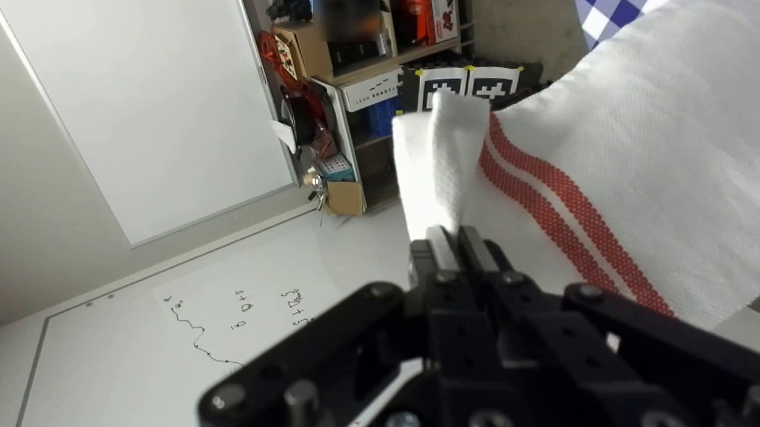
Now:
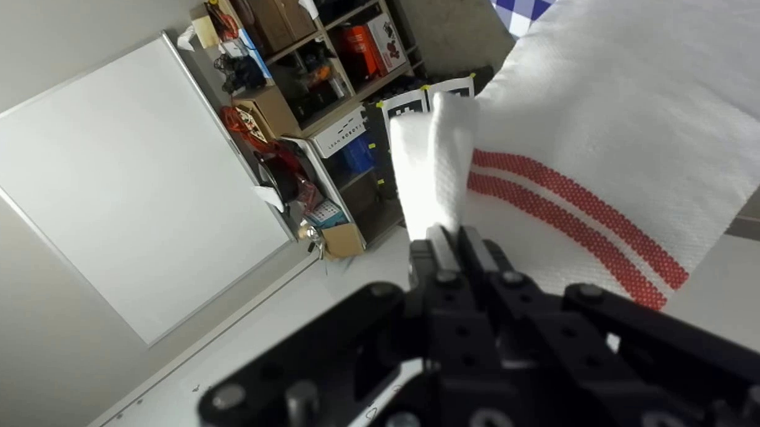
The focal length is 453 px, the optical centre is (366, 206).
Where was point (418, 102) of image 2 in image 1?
[458, 81]
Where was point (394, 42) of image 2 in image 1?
[451, 13]
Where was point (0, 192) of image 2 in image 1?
[20, 56]
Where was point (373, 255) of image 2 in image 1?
[371, 220]
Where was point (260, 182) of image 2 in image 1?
[279, 118]
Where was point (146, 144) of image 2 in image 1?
[176, 48]
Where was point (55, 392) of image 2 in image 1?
[31, 266]
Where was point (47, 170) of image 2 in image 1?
[72, 47]
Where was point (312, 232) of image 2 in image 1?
[317, 181]
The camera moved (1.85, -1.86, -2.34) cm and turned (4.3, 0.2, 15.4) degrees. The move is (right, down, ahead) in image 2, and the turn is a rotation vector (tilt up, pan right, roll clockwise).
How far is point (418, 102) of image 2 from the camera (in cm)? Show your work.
Same point in image 1: (458, 81)
Lens distortion: small
Corrected for the turn = (458, 81) rotated by (-4.3, -0.2, -15.4) degrees = (423, 97)
Disparity in x = 423 − 418 = 5 px, too small to triangulate
Estimated depth ≈ 207.8 cm
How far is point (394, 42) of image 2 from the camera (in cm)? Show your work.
Same point in image 1: (451, 13)
Lens distortion: small
Corrected for the turn = (451, 13) rotated by (-4.3, -0.2, -15.4) degrees = (399, 37)
Disparity in x = 399 − 394 = 5 px, too small to triangulate
Estimated depth ≈ 214.6 cm
